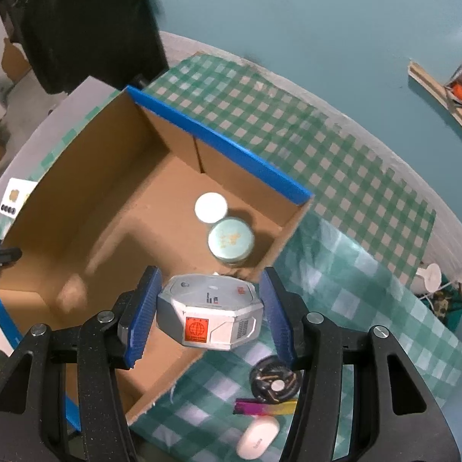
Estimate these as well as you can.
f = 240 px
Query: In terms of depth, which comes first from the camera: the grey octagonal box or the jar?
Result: grey octagonal box
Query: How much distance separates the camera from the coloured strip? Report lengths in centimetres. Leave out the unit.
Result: 20.0
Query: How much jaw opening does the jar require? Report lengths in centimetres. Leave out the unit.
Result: 3.3
